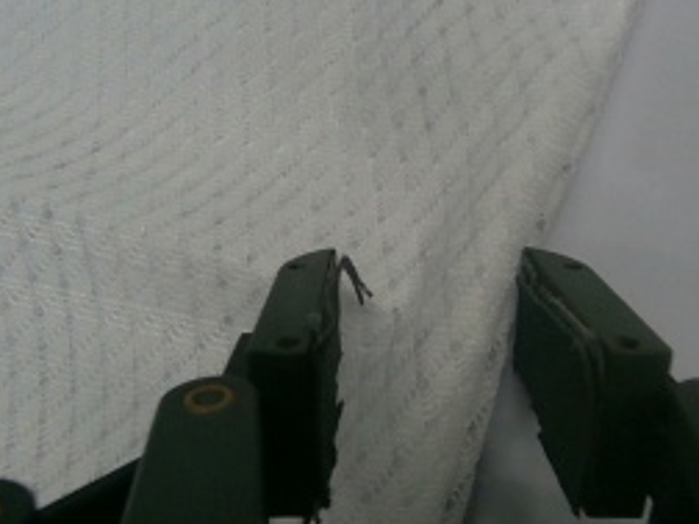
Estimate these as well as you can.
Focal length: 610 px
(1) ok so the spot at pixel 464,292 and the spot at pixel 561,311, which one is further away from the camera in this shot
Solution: spot at pixel 464,292
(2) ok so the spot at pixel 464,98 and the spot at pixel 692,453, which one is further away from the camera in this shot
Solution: spot at pixel 464,98
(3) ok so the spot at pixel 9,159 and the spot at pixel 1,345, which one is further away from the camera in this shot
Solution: spot at pixel 9,159
